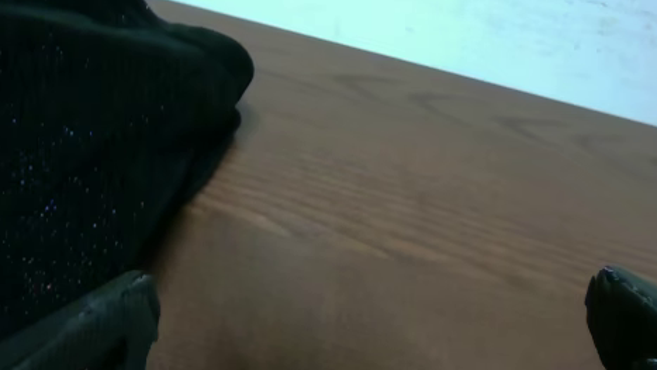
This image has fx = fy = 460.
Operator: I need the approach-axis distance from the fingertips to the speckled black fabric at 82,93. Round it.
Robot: Estimated 13 cm.
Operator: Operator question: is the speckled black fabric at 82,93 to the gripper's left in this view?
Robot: yes
